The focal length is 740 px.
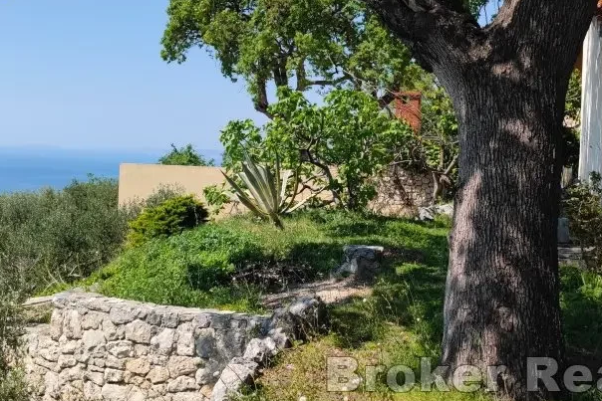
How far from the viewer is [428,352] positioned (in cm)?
679

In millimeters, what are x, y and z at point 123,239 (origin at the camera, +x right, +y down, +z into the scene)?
(-3725, 806, 15269)

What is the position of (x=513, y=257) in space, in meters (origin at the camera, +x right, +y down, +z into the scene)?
(1.63, 0.43, 5.88)

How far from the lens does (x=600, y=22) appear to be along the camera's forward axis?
11.4 m

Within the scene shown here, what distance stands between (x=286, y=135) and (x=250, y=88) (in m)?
9.74

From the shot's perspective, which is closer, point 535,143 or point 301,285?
point 535,143

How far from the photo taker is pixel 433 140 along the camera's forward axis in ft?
50.9

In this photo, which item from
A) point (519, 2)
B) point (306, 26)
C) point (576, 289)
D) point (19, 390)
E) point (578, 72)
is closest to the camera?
point (519, 2)

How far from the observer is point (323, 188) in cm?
1375

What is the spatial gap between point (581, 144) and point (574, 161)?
3067 millimetres

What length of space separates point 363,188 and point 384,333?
638cm

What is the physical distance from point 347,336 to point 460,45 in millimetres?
3093

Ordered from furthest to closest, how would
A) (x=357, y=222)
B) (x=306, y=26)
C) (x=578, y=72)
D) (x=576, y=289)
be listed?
(x=306, y=26), (x=578, y=72), (x=357, y=222), (x=576, y=289)

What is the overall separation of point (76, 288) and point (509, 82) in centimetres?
736

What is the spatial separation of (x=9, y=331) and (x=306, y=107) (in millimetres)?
6544

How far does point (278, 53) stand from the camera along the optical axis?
21097 millimetres

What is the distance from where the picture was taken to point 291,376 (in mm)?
6521

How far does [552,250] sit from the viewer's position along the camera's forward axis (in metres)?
6.02

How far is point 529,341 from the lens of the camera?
19.4 ft

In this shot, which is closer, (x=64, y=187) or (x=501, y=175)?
(x=501, y=175)

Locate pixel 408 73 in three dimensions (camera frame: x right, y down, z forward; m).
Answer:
(2.95, -3.56, 20.48)

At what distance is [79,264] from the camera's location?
13597 mm

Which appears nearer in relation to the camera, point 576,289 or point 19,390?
point 19,390
